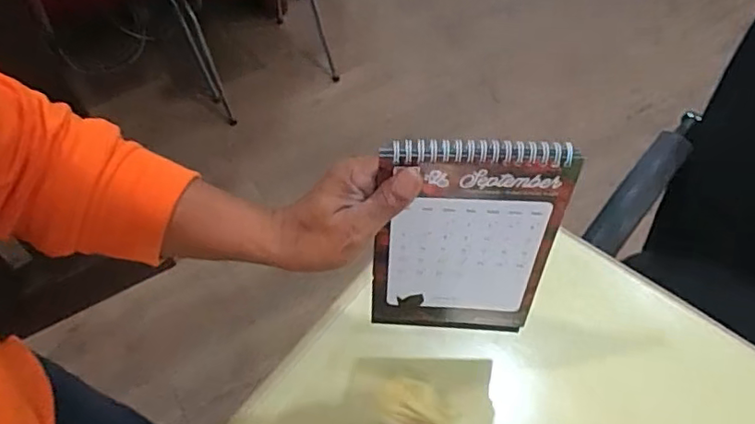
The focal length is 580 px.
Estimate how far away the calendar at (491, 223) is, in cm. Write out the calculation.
Edges: (377, 178), (578, 178)
Physical size ~ 16.4 cm
Size in the image = 578 - 377 = 201 px
Distance = focal length * physical size / size in the image = 580 * 16.4 / 201 = 47.3 cm
